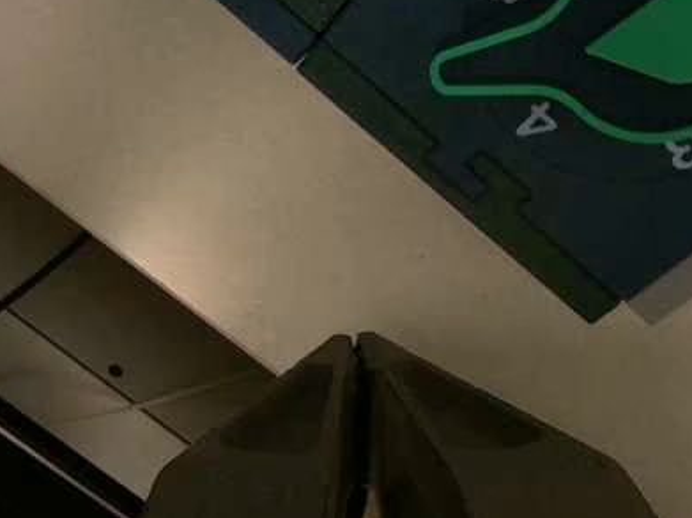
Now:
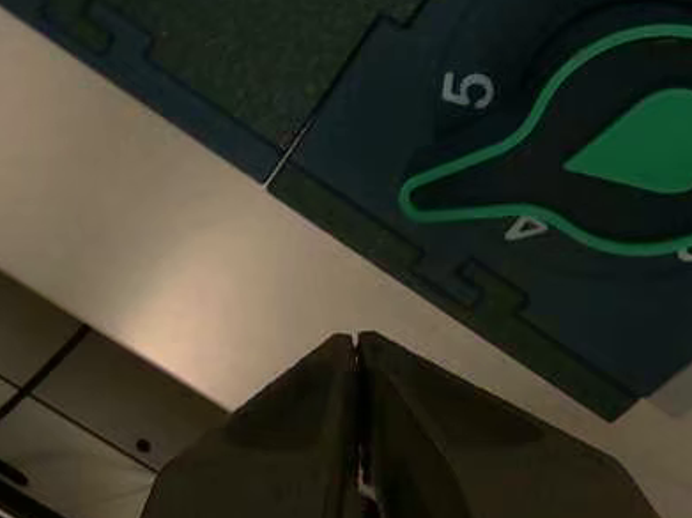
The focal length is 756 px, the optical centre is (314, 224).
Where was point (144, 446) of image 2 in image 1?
[116, 371]
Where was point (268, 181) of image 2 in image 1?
[298, 61]
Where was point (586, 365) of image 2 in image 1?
[575, 264]
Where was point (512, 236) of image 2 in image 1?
[523, 131]
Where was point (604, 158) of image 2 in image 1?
[622, 44]
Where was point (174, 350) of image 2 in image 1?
[166, 260]
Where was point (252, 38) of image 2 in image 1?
out of view
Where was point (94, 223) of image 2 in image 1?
[103, 124]
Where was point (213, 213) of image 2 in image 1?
[222, 123]
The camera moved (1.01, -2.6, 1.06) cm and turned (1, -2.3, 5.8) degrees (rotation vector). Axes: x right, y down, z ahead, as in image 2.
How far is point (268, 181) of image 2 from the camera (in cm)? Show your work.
In image 1: (298, 61)
Lens distortion: small
Without the rotation = (298, 61) rotated by (-1, 2.3, -5.8) degrees = (313, 76)
Disparity in y = 76 - 181 = -105 px
Pixels from centre = 76 - 224 = -148 px
Depth = (focal length × move down - pixels from centre × move ahead) / disparity = (756 × (-2.6) - (-148) × 1.06) / (-105) = (-1965.6 - (-156.88)) / (-105) = -1808.72 / (-105) = 17.2 cm
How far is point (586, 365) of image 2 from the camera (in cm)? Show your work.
In image 1: (575, 264)
Lens distortion: small
Without the rotation = (575, 264) rotated by (-1, 2.3, -5.8) degrees = (613, 249)
Disparity in y = 249 - 365 = -116 px
Pixels from centre = 249 - 224 = 25 px
Depth = (focal length × move down - pixels from centre × move ahead) / disparity = (756 × (-2.6) - 25 × 1.06) / (-116) = (-1965.6 - 26.5) / (-116) = -1992.1 / (-116) = 17.2 cm
